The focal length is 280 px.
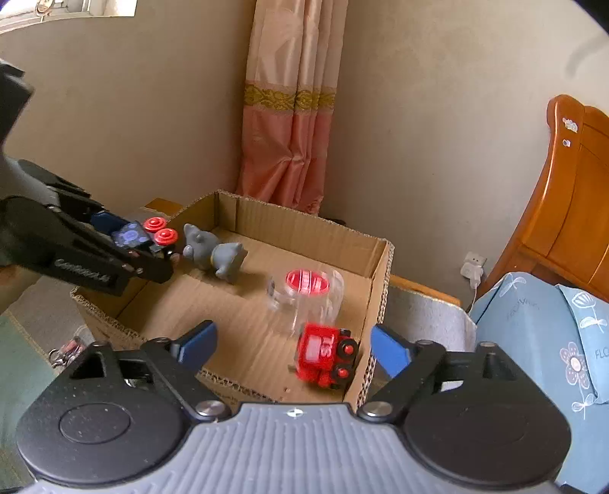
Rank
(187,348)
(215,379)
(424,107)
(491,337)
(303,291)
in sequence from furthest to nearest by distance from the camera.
(424,107)
(491,337)
(303,291)
(215,379)
(187,348)

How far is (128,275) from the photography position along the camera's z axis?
141 mm

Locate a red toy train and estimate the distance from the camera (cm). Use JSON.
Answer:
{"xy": [324, 357], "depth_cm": 22.5}

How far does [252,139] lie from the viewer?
0.699m

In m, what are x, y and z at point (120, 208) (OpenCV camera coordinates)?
(-0.336, -0.101, 0.467)

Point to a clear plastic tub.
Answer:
[308, 293]

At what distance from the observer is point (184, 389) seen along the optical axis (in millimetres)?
63

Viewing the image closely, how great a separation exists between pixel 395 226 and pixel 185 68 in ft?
2.833

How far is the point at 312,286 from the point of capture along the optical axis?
0.905ft

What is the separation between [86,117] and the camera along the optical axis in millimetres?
313

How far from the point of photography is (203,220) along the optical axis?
369mm

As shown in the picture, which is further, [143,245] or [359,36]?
[359,36]

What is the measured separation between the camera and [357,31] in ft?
2.249

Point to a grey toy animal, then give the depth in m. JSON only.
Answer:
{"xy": [215, 255], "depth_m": 0.302}

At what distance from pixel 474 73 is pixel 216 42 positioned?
75.8 centimetres

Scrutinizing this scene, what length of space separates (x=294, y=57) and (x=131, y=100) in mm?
363

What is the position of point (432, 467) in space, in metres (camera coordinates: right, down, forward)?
(0.025, 0.037, 0.036)

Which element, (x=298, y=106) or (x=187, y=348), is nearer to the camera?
(x=187, y=348)

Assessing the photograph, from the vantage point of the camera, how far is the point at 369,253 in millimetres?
354

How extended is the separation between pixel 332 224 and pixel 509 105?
0.819 meters
